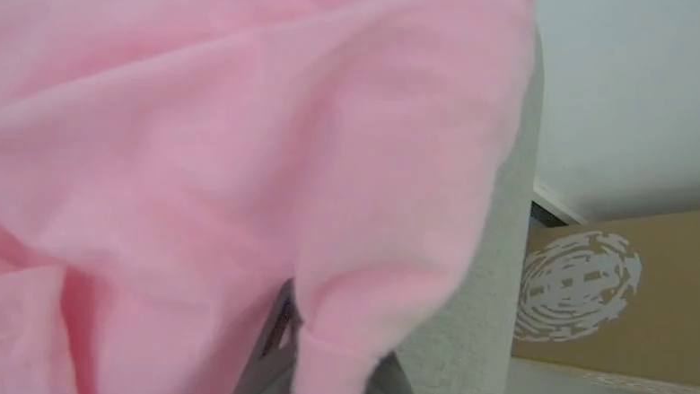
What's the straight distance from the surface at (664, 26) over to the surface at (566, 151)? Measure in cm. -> 19
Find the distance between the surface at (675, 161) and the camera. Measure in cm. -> 54
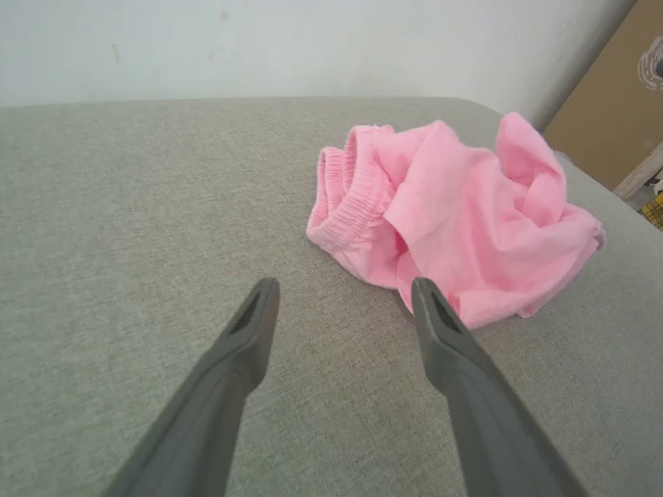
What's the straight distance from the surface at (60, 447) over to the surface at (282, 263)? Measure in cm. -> 12
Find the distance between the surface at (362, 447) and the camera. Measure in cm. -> 15
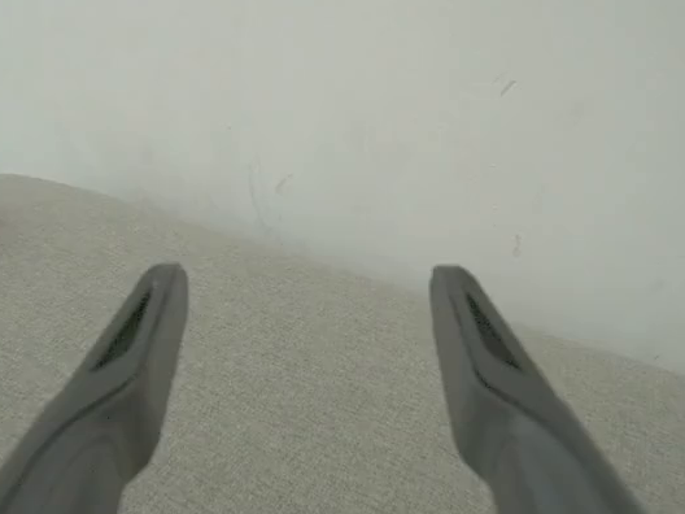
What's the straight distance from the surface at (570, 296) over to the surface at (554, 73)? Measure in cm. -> 18
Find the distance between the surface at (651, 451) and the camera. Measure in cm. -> 31
